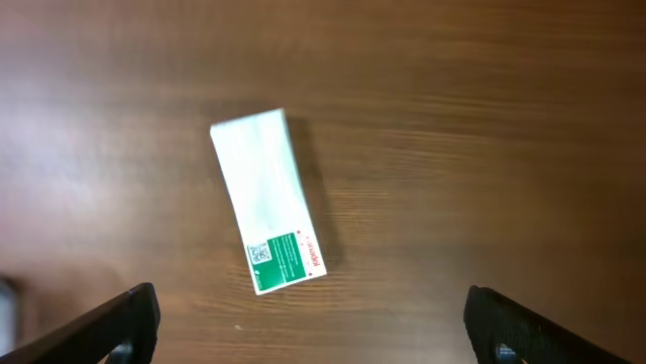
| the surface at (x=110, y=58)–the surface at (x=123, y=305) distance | 9.3 in |
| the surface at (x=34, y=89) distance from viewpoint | 9.5 in |
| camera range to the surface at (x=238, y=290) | 9.8 in |
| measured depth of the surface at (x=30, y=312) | 9.5 in |
